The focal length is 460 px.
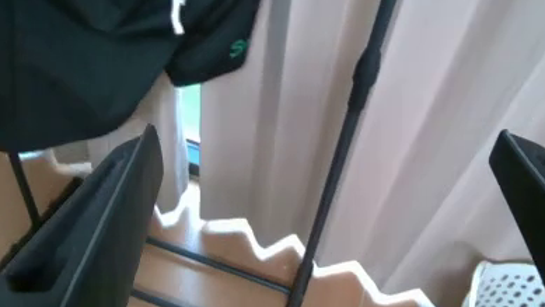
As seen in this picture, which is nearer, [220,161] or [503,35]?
[503,35]

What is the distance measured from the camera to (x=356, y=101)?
26.61 inches

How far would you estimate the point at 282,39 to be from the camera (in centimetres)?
88.2

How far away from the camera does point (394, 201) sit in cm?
115.0

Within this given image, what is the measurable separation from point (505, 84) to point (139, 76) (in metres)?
0.635

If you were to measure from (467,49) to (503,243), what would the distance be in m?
0.480

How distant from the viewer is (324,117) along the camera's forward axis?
3.448 feet

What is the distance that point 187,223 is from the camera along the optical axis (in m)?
1.429

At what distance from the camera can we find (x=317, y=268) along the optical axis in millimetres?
1360

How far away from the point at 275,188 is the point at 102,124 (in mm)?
505

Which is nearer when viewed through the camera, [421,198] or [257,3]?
[257,3]

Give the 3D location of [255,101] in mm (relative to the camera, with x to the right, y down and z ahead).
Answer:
(-35, -118, 1057)

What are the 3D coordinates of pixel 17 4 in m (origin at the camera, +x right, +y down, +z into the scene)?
(-0.337, -0.197, 0.625)

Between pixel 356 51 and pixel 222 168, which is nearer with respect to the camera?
pixel 356 51

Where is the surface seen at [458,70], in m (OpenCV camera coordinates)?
(0.362, -0.159, 0.867)

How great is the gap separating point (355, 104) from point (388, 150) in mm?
369

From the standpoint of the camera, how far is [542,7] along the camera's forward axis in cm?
70.4

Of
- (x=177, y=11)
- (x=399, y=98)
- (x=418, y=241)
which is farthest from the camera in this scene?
(x=418, y=241)

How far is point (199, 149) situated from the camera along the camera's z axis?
1168 millimetres

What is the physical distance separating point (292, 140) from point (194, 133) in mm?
296

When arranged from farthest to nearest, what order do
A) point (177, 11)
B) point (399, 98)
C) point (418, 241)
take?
point (418, 241) → point (399, 98) → point (177, 11)

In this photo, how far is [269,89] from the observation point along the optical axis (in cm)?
98.2

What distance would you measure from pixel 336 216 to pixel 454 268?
0.355 metres
